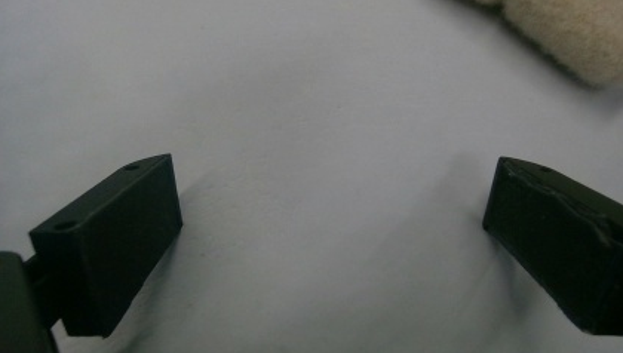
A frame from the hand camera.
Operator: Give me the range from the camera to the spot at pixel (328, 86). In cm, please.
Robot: 12.0 cm from the camera.
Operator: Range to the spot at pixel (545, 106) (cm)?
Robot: About 12.0 cm from the camera.
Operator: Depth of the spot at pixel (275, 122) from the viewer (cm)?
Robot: About 11.3 cm from the camera.
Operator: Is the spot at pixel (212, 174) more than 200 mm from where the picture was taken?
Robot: no
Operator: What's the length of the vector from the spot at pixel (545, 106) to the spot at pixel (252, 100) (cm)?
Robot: Just about 10.9 cm.
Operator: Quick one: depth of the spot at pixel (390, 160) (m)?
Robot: About 0.108 m from the camera.
